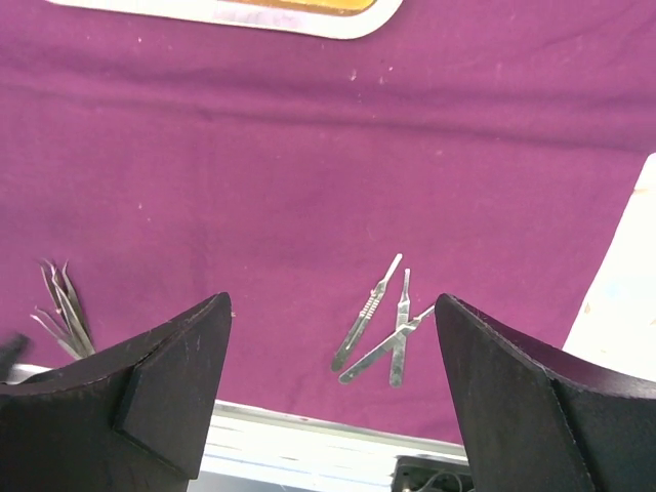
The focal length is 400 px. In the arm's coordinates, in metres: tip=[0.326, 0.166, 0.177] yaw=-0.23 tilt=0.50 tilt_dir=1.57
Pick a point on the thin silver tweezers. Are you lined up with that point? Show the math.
Thin silver tweezers: at (370, 308)
Spot straight below the gripper: (362, 192)
Error right in the picture ~ 0.009 m
Error up in the picture ~ -0.100 m
Picture right, in the arm's axes = (cos(yaw), sin(yaw)) = (cos(-0.23), sin(-0.23)) = (0.974, -0.228)
Picture up, in the arm's axes = (-sin(yaw), cos(yaw)) = (0.228, 0.974)
Move = error right * picture right + error up * picture up = 0.009 * (0.974, -0.228) + (-0.100) * (0.228, 0.974) = (-0.014, -0.099) m
New position = tip + move = (0.326, 0.166) + (-0.014, -0.099) = (0.312, 0.067) m
Length of the move = sqrt((-0.014)**2 + (-0.099)**2) = 0.100 m
Lined up (within 0.02 m)? 0.100 >= 0.02, so no
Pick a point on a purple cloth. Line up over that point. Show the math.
Purple cloth: at (186, 159)
Spot straight below the gripper: (362, 192)
Error right in the picture ~ -0.134 m
Error up in the picture ~ 0.023 m
Picture right, in the arm's axes = (cos(yaw), sin(yaw)) = (cos(-0.23), sin(-0.23)) = (0.974, -0.228)
Picture up, in the arm's axes = (-sin(yaw), cos(yaw)) = (0.228, 0.974)
Move = error right * picture right + error up * picture up = -0.134 * (0.974, -0.228) + 0.023 * (0.228, 0.974) = (-0.125, 0.053) m
New position = tip + move = (0.326, 0.166) + (-0.125, 0.053) = (0.201, 0.219) m
Length of the move = sqrt((-0.125)**2 + 0.053**2) = 0.136 m
Lined up before the move (within 0.02 m)? 0.136 >= 0.02, so no
